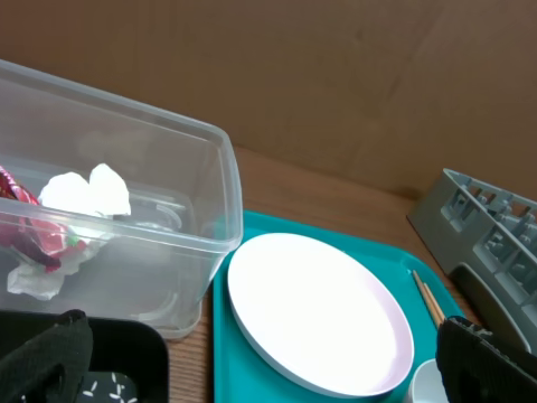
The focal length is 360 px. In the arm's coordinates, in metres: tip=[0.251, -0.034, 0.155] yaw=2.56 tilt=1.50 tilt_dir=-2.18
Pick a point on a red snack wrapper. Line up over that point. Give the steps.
Red snack wrapper: pixel (39, 239)
Going straight down, the gripper lands: below the image
Error right in the image ≈ -0.101 m
Error up in the image ≈ 0.097 m
Image right, in the arm's axes = (cos(yaw), sin(yaw)) = (cos(2.56), sin(2.56)) = (-0.836, 0.549)
Image up, in the arm's axes = (-sin(yaw), cos(yaw)) = (-0.549, -0.836)
Move = error right · image right + error up · image up = -0.101 · (-0.836, 0.549) + 0.097 · (-0.549, -0.836) = (0.031, -0.137) m
Target = tip + move = (0.251, -0.034) + (0.031, -0.137) = (0.282, -0.171) m
Distance to move = √(0.031² + (-0.137)²) = 0.140 m
Lined up before moving (within 0.02 m)? 0.140 ≥ 0.02, so no
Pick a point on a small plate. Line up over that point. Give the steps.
Small plate: pixel (321, 319)
Going straight down, the gripper lands: below the image
Error right in the image ≈ 0.120 m
Error up in the image ≈ 0.175 m
Image right, in the arm's axes = (cos(yaw), sin(yaw)) = (cos(2.56), sin(2.56)) = (-0.836, 0.549)
Image up, in the arm's axes = (-sin(yaw), cos(yaw)) = (-0.549, -0.836)
Move = error right · image right + error up · image up = 0.120 · (-0.836, 0.549) + 0.175 · (-0.549, -0.836) = (-0.196, -0.080) m
Target = tip + move = (0.251, -0.034) + (-0.196, -0.080) = (0.055, -0.114) m
Distance to move = √((-0.196)² + (-0.080)²) = 0.212 m
Lined up before moving (within 0.02 m)? 0.212 ≥ 0.02, so no
